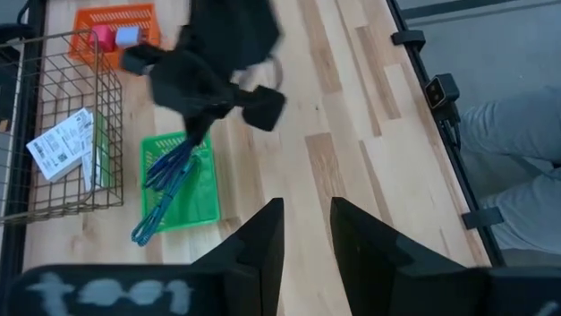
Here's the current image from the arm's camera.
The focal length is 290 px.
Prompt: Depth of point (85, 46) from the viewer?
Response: ~55.9 cm.

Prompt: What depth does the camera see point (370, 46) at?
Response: ~57.0 cm.

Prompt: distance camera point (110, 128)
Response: ~53.4 cm.

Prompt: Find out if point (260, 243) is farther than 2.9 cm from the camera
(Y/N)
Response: Y.

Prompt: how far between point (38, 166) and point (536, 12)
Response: ~233.5 cm.

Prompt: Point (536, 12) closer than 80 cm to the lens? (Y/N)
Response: N.

